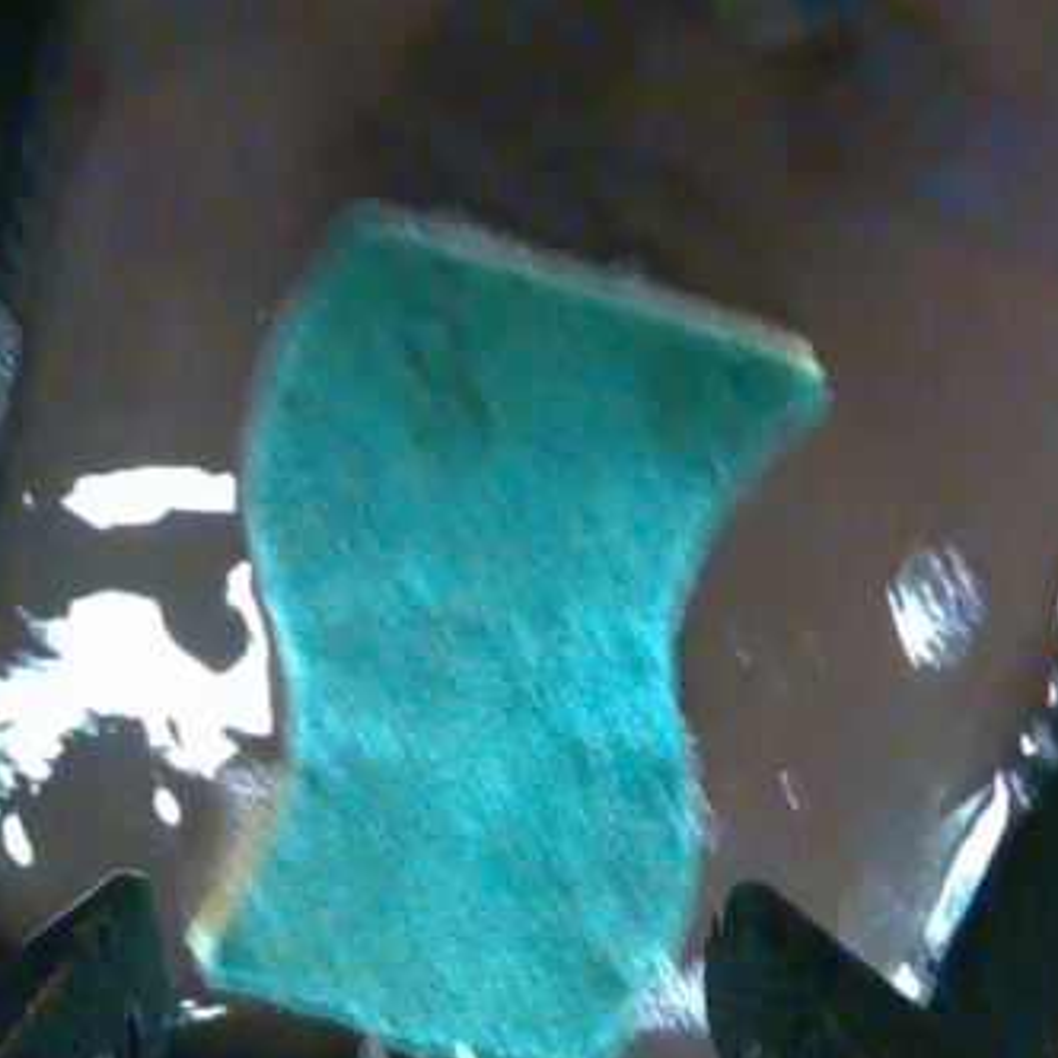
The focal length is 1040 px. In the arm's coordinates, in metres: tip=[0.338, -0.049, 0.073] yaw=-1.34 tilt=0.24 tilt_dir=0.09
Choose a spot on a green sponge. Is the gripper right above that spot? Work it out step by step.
Green sponge: pixel (495, 632)
Where the gripper would land: (421, 681)
Gap right in the picture ≈ 0.012 m
Gap up in the picture ≈ 0.008 m
Picture right, in the arm's axes = (cos(yaw), sin(yaw)) = (cos(-1.34), sin(-1.34)) = (0.229, -0.973)
Picture up, in the arm's axes = (-sin(yaw), cos(yaw)) = (0.973, 0.229)
Move = gap right * picture right + gap up * picture up = 0.012 * (0.229, -0.973) + 0.008 * (0.973, 0.229) = (0.011, -0.010) m
New position = tip + move = (0.338, -0.049) + (0.011, -0.010) = (0.349, -0.059) m
Distance to move = sqrt(0.011^2 + (-0.010)^2) = 0.015 m
Lined up (within 0.02 m)? 0.015 < 0.02, so yes
